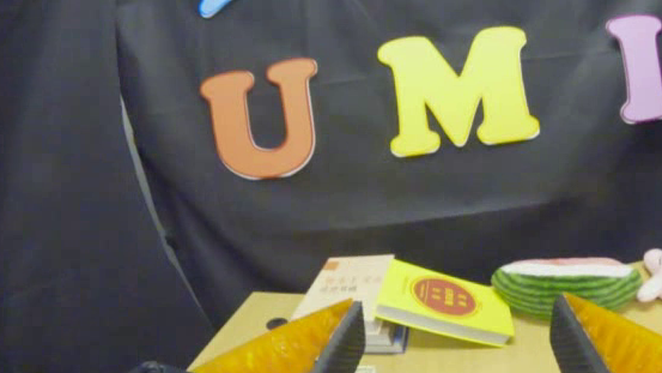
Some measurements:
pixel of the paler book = (x=344, y=286)
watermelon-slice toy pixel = (x=566, y=284)
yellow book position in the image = (x=444, y=302)
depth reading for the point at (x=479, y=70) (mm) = 843
